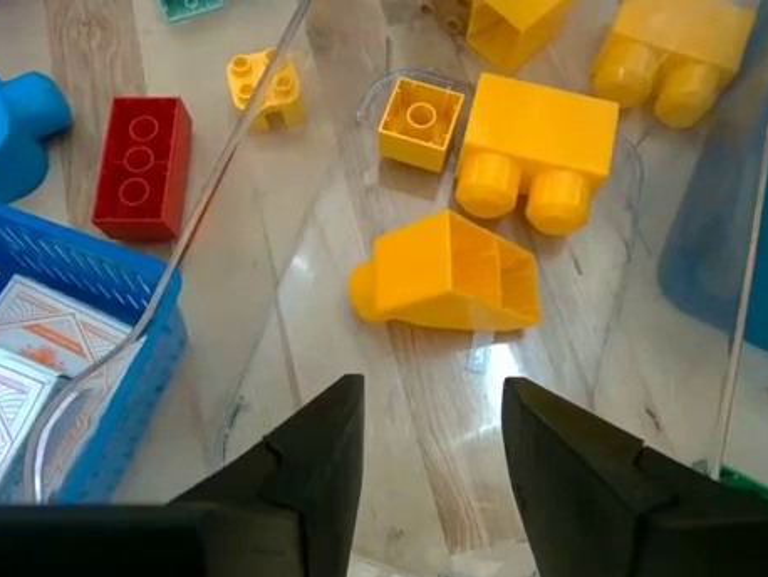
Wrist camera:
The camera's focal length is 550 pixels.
Prompt: Camera-to-yellow brick located at (415, 133) range in inches? Roughly is fine.
Response: around 10 in

Prompt: Please check if the yellow brick located at (415, 133)'s width goes beyond 0.5 in. Return a boolean.
Response: true

